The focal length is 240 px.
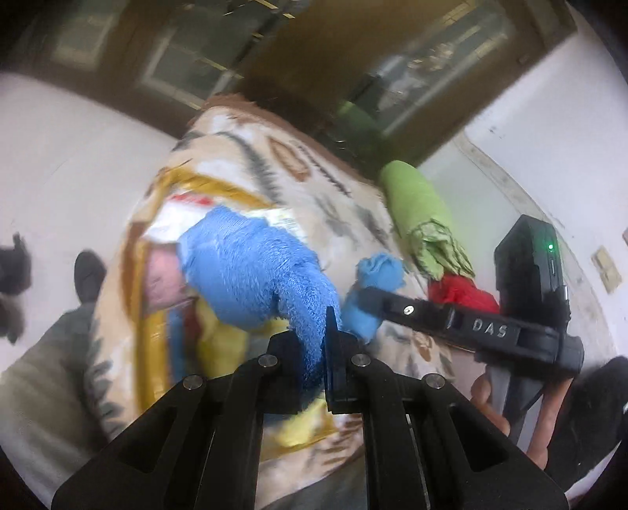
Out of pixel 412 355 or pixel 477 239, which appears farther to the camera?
pixel 477 239

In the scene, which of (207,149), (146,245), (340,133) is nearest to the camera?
(146,245)

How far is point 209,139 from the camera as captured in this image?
15.77 inches

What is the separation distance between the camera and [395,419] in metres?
0.055

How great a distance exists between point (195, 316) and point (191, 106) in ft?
3.526

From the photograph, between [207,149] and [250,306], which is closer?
[250,306]

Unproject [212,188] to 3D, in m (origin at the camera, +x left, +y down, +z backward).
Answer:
(0.126, -0.091, -0.283)

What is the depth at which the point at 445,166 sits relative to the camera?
111.1cm

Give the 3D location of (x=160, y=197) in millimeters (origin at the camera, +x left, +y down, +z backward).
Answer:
(159, -66, -215)

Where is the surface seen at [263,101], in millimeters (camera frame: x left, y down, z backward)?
(211, -692, -884)

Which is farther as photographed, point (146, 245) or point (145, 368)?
point (146, 245)

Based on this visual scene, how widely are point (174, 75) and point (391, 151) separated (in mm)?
1133

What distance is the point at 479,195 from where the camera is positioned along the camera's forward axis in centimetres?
93.3

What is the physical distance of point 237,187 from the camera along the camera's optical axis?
0.303m

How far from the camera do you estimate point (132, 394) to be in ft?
0.459

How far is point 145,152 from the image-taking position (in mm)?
756

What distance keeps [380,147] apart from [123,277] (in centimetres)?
122.8

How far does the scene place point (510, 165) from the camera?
81.5 centimetres

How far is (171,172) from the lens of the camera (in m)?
0.235

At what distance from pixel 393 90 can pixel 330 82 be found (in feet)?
1.003

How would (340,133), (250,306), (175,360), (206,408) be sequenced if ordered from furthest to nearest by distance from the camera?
(340,133)
(175,360)
(250,306)
(206,408)

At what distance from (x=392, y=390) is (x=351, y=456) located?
0.266 meters

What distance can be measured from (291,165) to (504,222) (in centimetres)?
93.3
